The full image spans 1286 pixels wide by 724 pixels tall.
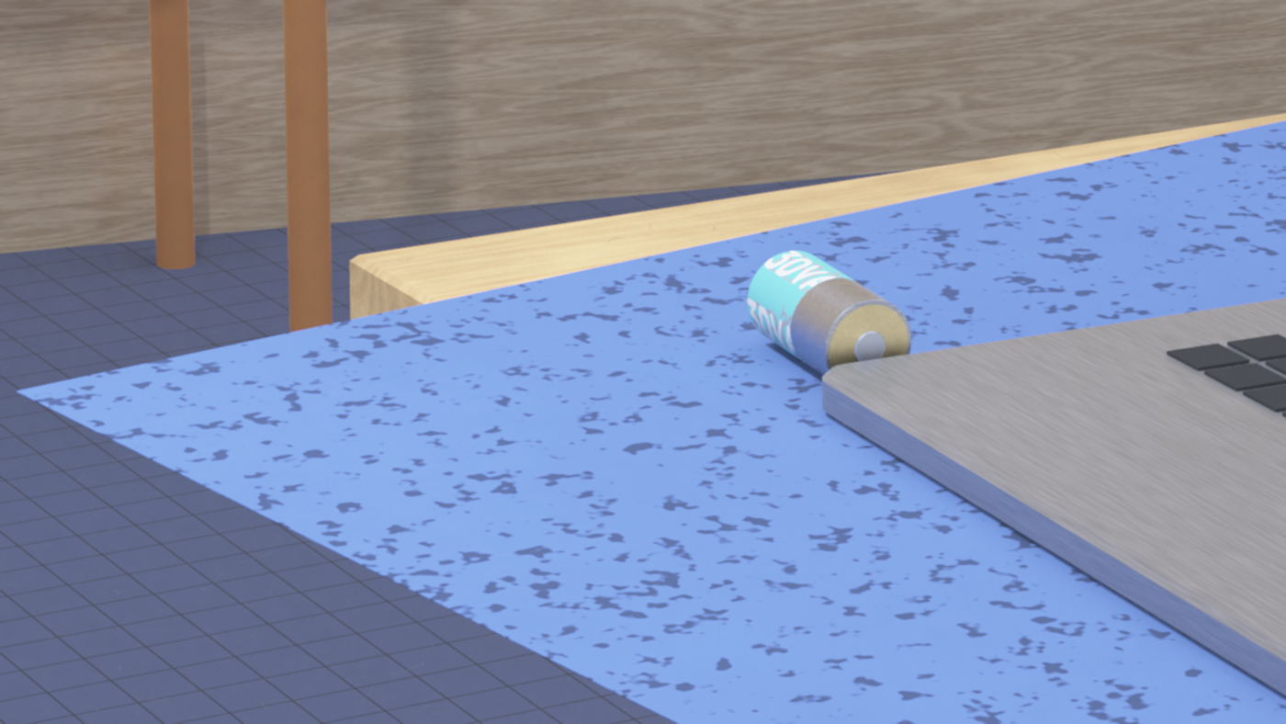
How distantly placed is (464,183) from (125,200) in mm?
259

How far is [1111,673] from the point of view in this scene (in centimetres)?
116.9

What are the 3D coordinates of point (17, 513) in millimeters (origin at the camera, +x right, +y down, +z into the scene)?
(-390, 94, 3173)

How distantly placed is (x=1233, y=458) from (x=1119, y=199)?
276 millimetres

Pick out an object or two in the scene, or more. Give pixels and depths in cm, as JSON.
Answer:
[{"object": "battery", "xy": [824, 313], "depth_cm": 135.9}]

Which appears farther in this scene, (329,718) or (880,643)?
(329,718)

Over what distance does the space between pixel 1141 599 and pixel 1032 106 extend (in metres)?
2.756

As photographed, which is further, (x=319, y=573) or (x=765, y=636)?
(x=319, y=573)

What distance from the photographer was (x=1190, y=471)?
4.155ft

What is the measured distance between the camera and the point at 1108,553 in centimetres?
121.5

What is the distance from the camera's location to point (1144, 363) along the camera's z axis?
1.350 metres

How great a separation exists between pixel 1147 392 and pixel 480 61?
2482 mm

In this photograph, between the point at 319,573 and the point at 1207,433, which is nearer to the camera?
the point at 1207,433

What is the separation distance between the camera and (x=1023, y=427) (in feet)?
4.261

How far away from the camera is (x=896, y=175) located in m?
1.567

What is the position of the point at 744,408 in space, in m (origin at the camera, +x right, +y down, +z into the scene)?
(0.027, 0.012, 1.351)

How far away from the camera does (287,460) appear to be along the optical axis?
4.297 feet

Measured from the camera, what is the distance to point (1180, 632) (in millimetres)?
1192
